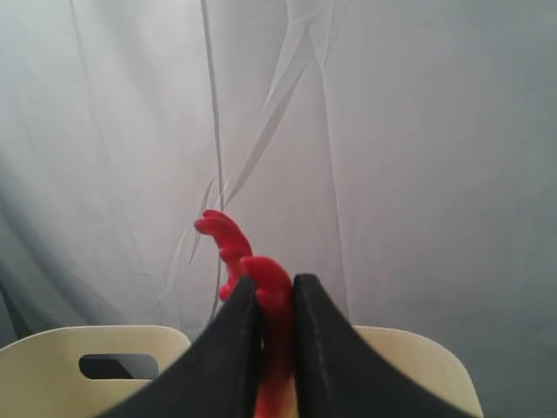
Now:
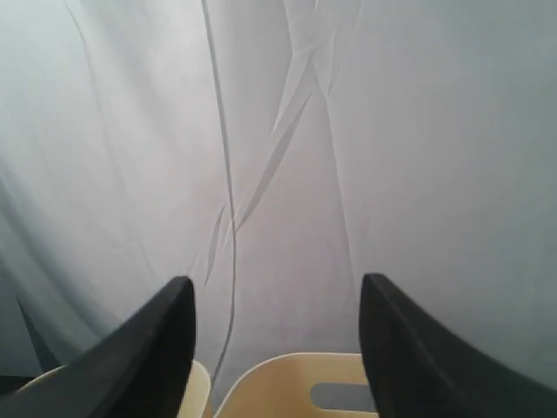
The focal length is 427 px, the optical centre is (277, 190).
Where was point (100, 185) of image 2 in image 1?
[84, 156]
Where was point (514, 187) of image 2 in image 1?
[509, 168]
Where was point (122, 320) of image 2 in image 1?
[103, 296]
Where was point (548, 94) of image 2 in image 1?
[548, 73]
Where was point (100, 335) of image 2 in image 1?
[80, 311]
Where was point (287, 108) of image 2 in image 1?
[281, 80]
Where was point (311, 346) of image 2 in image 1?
hidden
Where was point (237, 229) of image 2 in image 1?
[225, 204]
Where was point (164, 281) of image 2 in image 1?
[148, 257]
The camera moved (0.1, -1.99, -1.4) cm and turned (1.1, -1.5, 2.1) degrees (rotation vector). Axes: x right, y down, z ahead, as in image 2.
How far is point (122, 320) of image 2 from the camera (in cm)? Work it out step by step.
In image 1: (103, 296)
Lens distortion: small
With the camera's turn undone = (103, 296) rotated by (-1.1, 1.5, -2.1) degrees = (119, 310)
Disparity in y = 310 - 320 = -10 px
Pixels from centre = 310 - 190 = 120 px
Depth = (focal length * move down - pixels from centre * move ahead) / disparity = (427 * (-1.99) - 120 * (-1.4)) / (-10) = (-849.73 - (-168)) / (-10) = -681.73 / (-10) = 68.2 cm
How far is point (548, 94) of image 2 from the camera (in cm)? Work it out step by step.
In image 1: (548, 73)
Lens distortion: small
With the camera's turn undone = (548, 73) rotated by (-1.1, 1.5, -2.1) degrees = (558, 70)
Disparity in y = 70 - 94 = -24 px
Pixels from centre = 70 - 190 = -120 px
Depth = (focal length * move down - pixels from centre * move ahead) / disparity = (427 * (-1.99) - (-120) * (-1.4)) / (-24) = (-849.73 - 168) / (-24) = -1017.73 / (-24) = 42.4 cm
